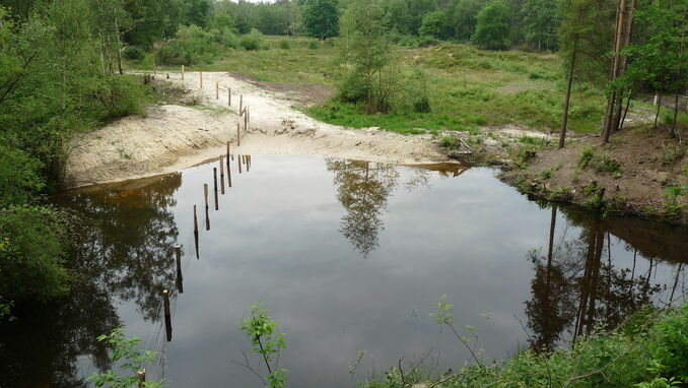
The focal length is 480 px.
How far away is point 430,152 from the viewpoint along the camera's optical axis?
109 ft

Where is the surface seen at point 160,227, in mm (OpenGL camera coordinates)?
(-8280, -1488, -21795)

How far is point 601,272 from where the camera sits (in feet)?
58.3

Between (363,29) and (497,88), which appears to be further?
(497,88)

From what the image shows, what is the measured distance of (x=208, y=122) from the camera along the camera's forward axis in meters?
36.2

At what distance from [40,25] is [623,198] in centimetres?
2617

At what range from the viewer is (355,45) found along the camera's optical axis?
40137 mm

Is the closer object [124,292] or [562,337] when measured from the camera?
[562,337]

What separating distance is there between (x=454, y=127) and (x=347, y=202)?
1544cm

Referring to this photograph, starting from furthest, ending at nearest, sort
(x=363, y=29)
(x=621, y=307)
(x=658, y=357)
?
1. (x=363, y=29)
2. (x=621, y=307)
3. (x=658, y=357)

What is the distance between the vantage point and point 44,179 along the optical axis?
2375cm

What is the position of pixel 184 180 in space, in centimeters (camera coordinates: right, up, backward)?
(-965, 83, -2911)

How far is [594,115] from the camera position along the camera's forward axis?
129 ft

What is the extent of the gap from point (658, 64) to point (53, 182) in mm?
30674

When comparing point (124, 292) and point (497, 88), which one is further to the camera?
point (497, 88)

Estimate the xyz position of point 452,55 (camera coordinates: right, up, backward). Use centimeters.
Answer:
(1699, 2179, -7583)

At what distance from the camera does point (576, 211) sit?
23.9 m

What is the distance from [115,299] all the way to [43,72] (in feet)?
29.0

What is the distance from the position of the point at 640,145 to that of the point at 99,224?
88.4 feet

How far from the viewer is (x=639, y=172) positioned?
24064mm

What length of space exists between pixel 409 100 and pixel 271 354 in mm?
31934

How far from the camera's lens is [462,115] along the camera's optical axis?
40413mm

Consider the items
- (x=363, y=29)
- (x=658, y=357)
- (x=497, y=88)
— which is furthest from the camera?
(x=497, y=88)
